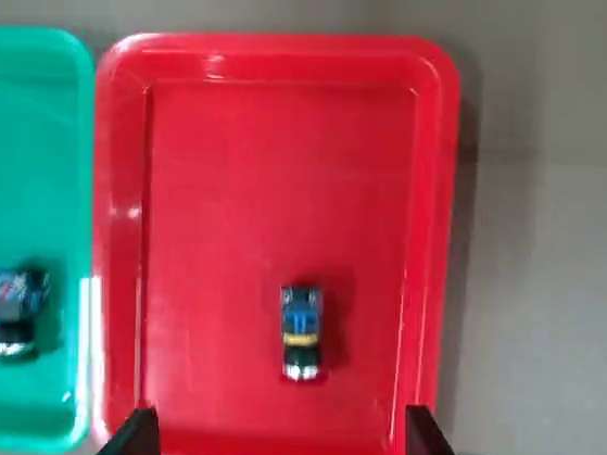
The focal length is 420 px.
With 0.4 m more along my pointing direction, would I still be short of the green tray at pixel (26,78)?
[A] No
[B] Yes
A
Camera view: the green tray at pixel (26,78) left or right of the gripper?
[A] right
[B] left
B
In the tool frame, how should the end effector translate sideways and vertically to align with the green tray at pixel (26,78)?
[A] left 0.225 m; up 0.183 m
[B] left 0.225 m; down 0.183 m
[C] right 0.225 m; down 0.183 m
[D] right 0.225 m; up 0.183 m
A
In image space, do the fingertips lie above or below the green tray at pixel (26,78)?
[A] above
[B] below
B
